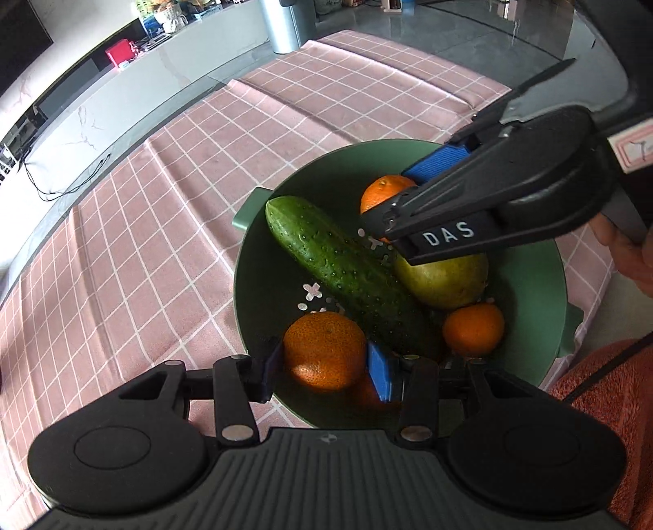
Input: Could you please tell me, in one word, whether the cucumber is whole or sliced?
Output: Whole
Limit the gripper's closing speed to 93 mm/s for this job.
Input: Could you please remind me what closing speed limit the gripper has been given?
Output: The gripper's closing speed is limited to 93 mm/s.
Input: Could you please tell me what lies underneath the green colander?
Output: A pink cloth with a white grid pattern lies under the colander.
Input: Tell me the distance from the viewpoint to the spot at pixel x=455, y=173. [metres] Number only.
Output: 0.10
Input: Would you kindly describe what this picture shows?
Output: A black gripper reaches over a green colander holding a cucumber and several fruits, set on a pink checked cloth, while another black gripper marked DAS comes in from the right.
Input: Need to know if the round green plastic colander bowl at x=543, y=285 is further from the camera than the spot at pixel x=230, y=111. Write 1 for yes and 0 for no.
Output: 0
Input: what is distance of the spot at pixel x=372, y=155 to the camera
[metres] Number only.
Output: 0.21
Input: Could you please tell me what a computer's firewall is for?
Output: A firewall monitors network traffic and blocks connections that aren't allowed.
